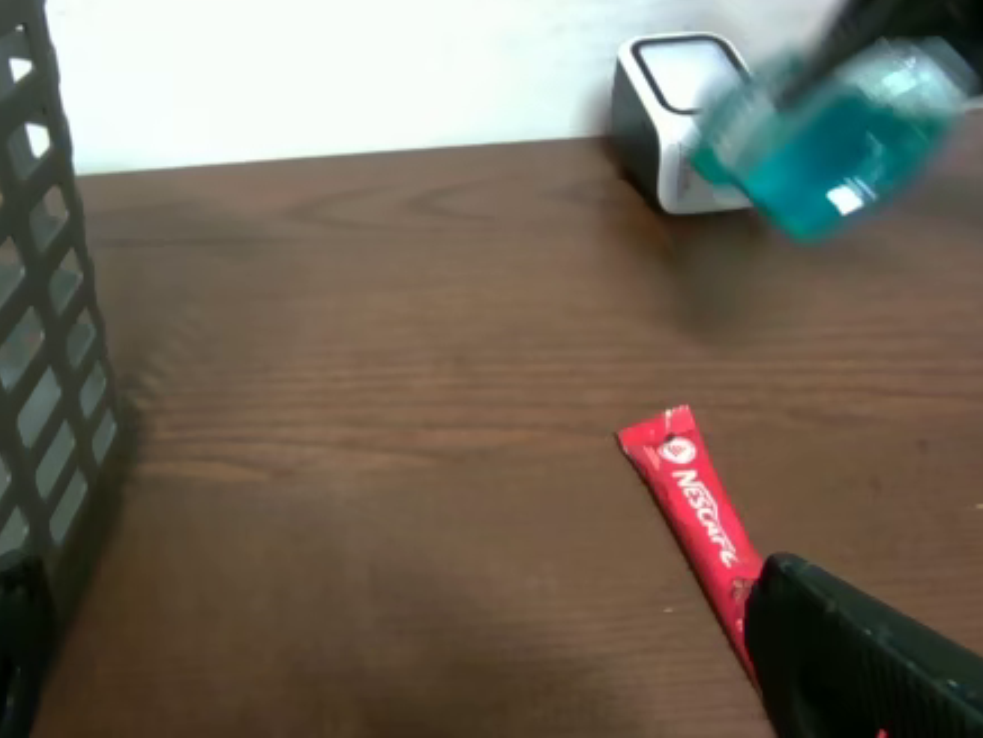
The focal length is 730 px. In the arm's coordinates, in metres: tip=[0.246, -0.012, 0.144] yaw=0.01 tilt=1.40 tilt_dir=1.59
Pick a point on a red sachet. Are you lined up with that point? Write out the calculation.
Red sachet: at (662, 444)
Spot straight below the gripper: below the image
Offset right in the image ≈ 0.110 m
Offset up in the image ≈ 0.169 m
Image right, in the arm's axes = (cos(yaw), sin(yaw)) = (cos(0.01), sin(0.01)) = (1.000, 0.010)
Image up, in the arm's axes = (-sin(yaw), cos(yaw)) = (-0.010, 1.000)
Move = offset right · image right + offset up · image up = 0.110 · (1.000, 0.010) + 0.169 · (-0.010, 1.000) = (0.108, 0.170) m
Goal = tip + move = (0.246, -0.012) + (0.108, 0.170) = (0.354, 0.158) m
Length of the move = √(0.108² + 0.170²) = 0.201 m
Lined up (within 0.02 m)? 0.201 ≥ 0.02, so no
